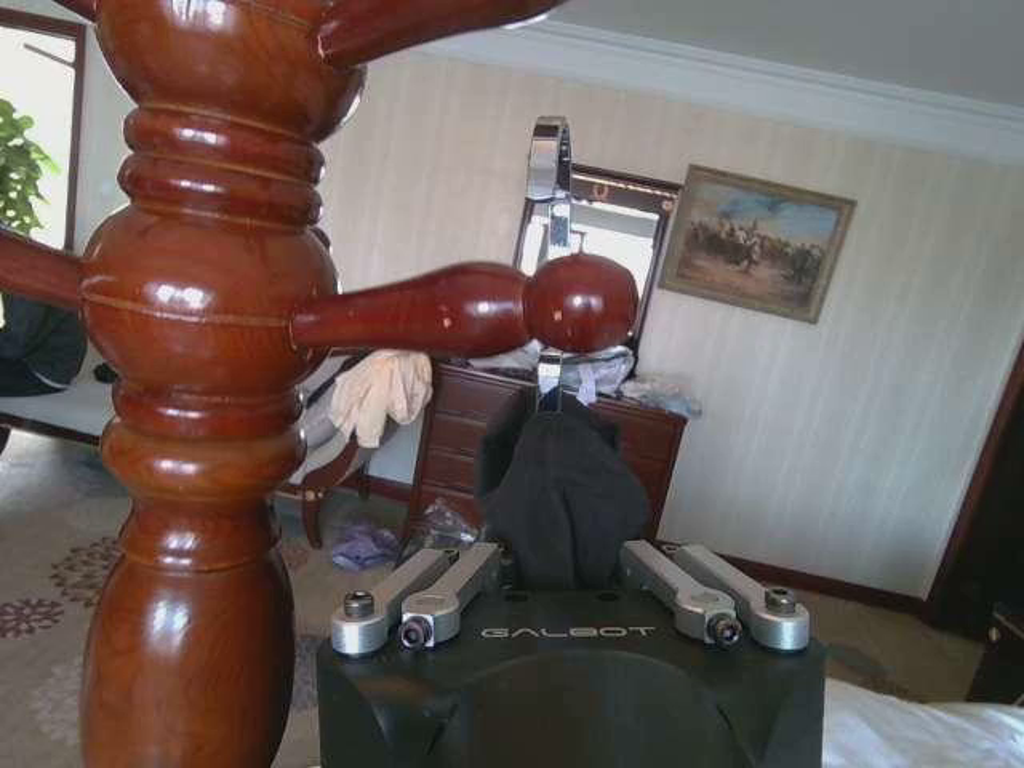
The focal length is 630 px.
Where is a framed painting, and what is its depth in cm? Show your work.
Pixel: (756, 244)
Edge pixels: (673, 224), (835, 262)
Span in the image = sqrt((835 - 673)^2 + (262 - 224)^2) = 166 px
Real span ≈ 82.0 cm
Distance from the camera = focal length * real span / span in the image = 630 * 82.0 / 166 = 311.2 cm
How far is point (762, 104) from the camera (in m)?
3.006
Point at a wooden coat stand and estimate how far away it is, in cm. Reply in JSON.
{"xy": [200, 288], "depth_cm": 20.2}
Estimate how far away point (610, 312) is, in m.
0.170
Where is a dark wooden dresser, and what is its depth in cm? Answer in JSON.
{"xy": [471, 396], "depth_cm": 288.0}
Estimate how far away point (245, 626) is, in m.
0.246
